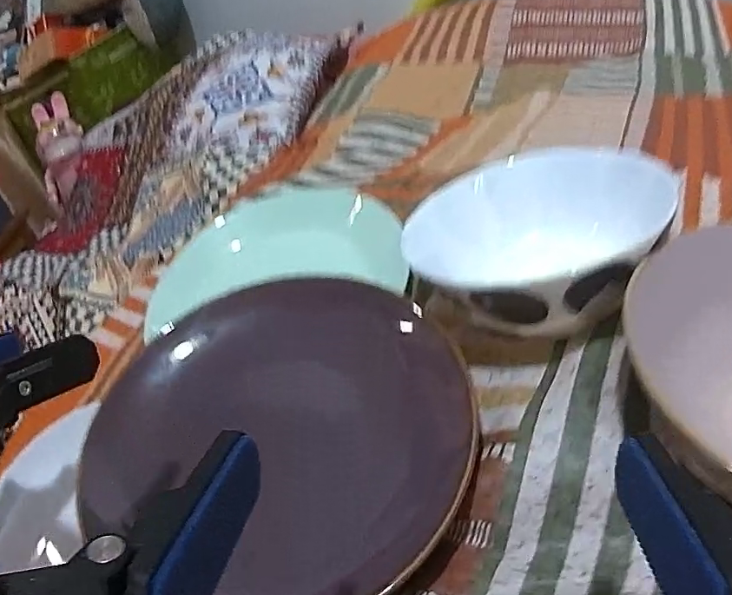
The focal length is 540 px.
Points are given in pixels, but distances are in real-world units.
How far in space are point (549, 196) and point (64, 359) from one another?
26.5cm

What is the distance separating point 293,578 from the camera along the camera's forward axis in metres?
0.18

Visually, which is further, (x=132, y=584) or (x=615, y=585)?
(x=615, y=585)

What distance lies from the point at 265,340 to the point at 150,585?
0.21 meters

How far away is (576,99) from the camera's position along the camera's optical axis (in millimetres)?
455

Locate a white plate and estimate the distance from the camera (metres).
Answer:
(34, 511), 0.264 metres

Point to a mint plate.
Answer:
(286,250)

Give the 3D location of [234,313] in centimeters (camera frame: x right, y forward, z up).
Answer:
(-7.1, 28.4, -0.8)

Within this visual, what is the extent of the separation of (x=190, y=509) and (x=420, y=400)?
0.15 meters

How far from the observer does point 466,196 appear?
309mm

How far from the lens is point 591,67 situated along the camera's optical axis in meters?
0.52

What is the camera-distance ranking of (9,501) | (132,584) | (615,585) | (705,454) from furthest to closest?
(9,501) > (615,585) > (705,454) > (132,584)

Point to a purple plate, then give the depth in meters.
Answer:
[294,424], 0.239 meters

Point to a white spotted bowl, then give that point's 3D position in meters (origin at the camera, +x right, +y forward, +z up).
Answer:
(537, 250), at (0.098, 0.297, 0.027)

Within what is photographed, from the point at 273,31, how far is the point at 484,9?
40.15 inches

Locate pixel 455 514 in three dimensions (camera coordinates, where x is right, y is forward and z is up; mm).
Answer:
(33, 196, -85)

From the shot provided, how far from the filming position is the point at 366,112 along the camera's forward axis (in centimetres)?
58.8

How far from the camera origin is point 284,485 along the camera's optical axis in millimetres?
217

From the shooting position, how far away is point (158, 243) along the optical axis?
59.4 cm

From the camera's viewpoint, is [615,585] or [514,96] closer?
[615,585]

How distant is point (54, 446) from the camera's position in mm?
287
